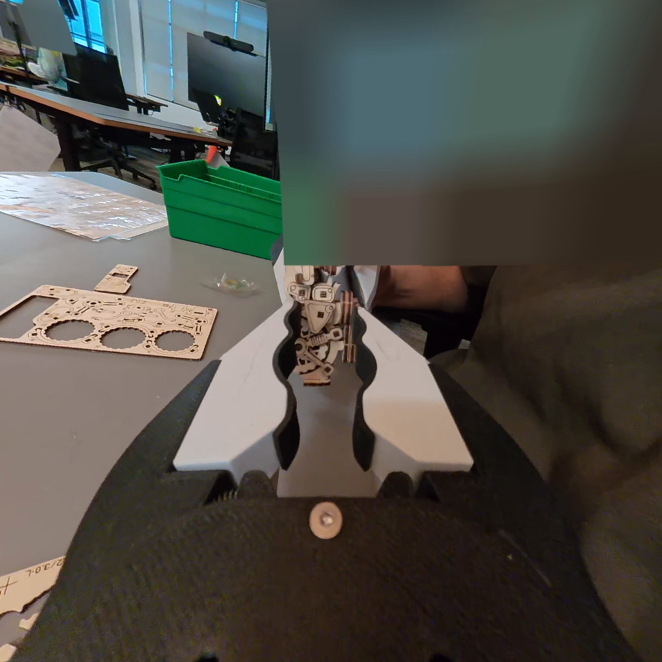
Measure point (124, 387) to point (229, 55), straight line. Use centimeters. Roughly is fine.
630 cm
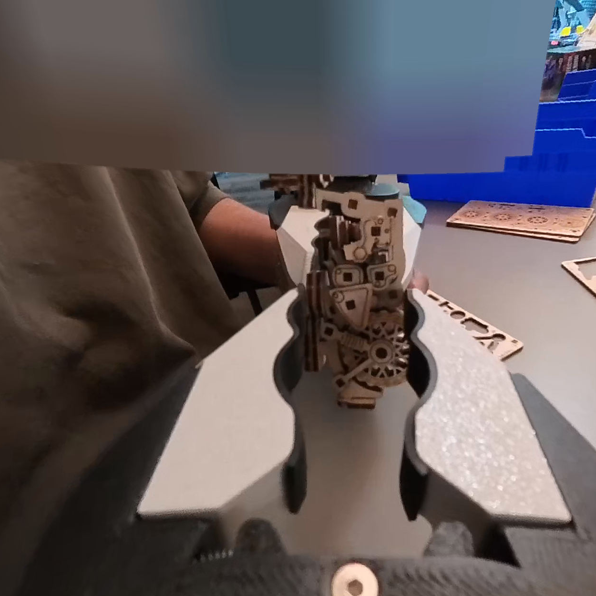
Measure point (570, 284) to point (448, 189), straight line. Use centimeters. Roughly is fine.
29 cm
